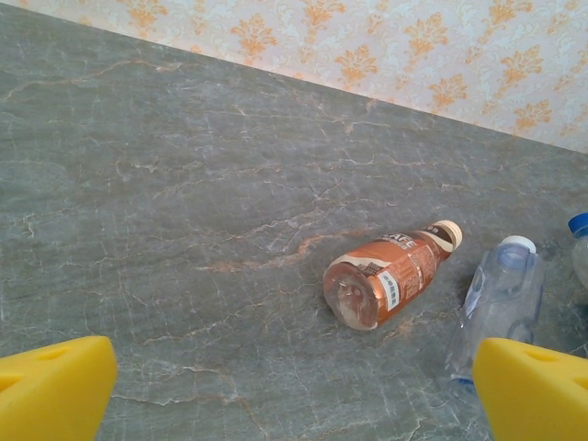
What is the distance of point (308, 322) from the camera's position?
0.294 m

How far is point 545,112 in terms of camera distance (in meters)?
0.537

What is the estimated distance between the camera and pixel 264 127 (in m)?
0.422

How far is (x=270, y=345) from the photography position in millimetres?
275

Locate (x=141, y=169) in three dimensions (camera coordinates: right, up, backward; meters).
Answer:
(-0.140, 0.049, -0.341)

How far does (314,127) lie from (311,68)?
0.109m

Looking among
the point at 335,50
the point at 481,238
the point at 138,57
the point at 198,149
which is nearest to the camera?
the point at 198,149

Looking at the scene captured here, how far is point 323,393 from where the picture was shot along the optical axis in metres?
0.264

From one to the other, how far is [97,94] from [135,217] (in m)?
0.169

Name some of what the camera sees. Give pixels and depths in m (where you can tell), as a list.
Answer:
- clear bottle [501, 299]
- orange bottle [390, 276]: 0.264 m

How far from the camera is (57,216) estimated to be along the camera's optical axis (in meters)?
0.291

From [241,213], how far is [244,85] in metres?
0.204

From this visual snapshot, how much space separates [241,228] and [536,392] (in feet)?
0.906

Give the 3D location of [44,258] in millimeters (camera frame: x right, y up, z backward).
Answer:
(-184, -28, -269)

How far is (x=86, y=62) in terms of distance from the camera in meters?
0.409

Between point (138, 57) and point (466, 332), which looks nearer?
point (466, 332)

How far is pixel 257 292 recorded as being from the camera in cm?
29.8

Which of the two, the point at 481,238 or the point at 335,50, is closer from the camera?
the point at 481,238
